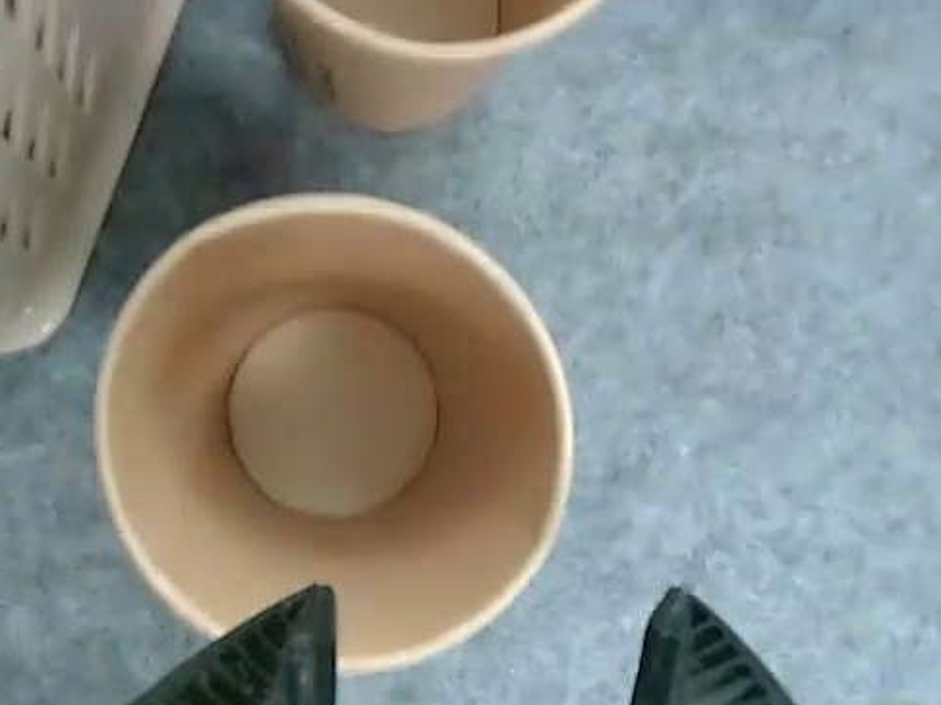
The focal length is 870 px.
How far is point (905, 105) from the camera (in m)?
0.23
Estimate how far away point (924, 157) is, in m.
0.23
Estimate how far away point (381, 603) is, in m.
0.17
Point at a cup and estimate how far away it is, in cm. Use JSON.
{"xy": [333, 408], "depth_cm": 22.1}
